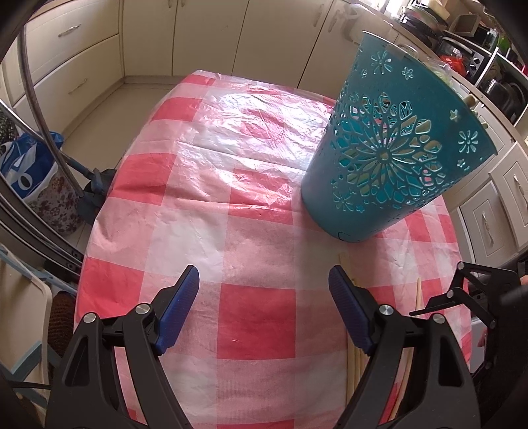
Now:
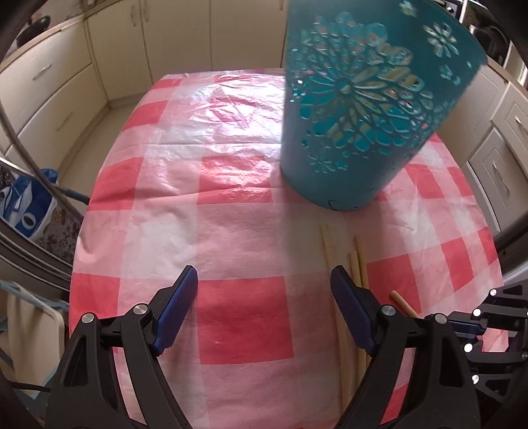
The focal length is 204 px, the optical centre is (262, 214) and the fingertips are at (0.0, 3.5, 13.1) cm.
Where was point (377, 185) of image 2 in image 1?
[380, 228]
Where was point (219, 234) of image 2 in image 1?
[246, 245]
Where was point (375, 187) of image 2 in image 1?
[378, 229]
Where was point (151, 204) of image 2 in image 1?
[182, 204]
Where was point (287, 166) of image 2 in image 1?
[309, 195]
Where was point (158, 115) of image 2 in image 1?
[192, 113]
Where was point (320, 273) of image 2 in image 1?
[324, 291]
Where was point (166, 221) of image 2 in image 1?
[196, 224]
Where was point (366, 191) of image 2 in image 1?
[371, 231]
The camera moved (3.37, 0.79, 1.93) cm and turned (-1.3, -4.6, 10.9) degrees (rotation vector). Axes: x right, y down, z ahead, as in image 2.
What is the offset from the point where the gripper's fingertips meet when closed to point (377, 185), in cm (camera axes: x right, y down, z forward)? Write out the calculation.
Match in image 1: (380, 228)
Lens distortion: too large to triangulate
Depth by eye ≈ 12.7 cm
Right of the camera ≈ 8.1 cm
Down from the camera ≈ -2.1 cm
Offset = (right, down, depth) − fingertips = (8.1, -2.1, 12.7) − (0.0, 3.5, 13.1) = (8.1, -5.6, -0.4) cm
Between the fingers? no
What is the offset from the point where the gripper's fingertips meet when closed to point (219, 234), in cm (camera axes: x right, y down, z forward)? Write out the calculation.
Match in image 1: (246, 245)
Lens distortion: small
Corrected for the turn = (246, 245) rotated by (1.3, 4.6, -10.9) degrees = (268, 241)
Parallax in x = 268 − 219 = 49 px
Pixels from centre = 268 − 262 = 6 px
Depth = (focal length × move right − pixels from centre × move ahead) / parallax = (204 × 3.37 − 6 × 1.93) / 49 = (687.48 − 11.58) / 49 = 675.9 / 49 = 13.8 cm
Right of the camera = (x − centre x) × depth / focal length = (219 − 262) × 13.8 / 204 = -2.9 cm
Down from the camera = (y − centre y) × depth / focal length = (234 − 214) × 13.8 / 204 = 1.4 cm
Offset = (right, down, depth) − fingertips = (-2.9, 1.4, 13.8) − (0.0, 3.5, 13.1) = (-2.9, -2.1, 0.7) cm
Between the fingers? no
